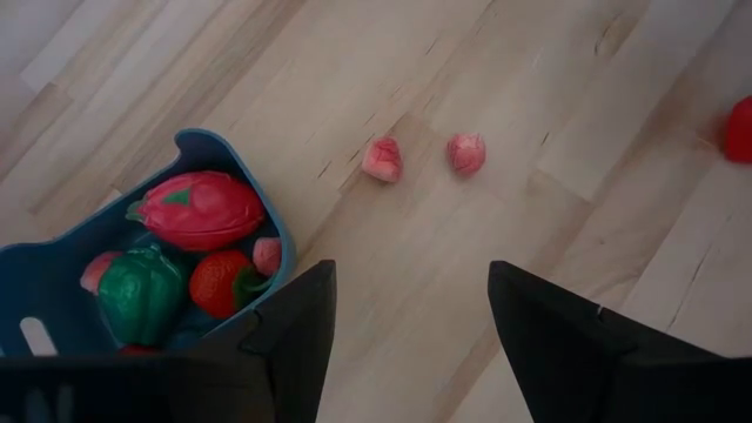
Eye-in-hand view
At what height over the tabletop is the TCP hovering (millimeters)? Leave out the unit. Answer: 139
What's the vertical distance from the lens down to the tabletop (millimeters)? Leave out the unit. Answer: 251
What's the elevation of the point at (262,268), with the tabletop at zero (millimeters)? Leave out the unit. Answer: 26
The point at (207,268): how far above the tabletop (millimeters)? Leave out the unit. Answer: 36
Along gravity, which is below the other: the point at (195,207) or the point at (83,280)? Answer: point at (83,280)
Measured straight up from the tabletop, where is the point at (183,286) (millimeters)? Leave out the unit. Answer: 21
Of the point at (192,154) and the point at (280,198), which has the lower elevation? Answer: point at (280,198)
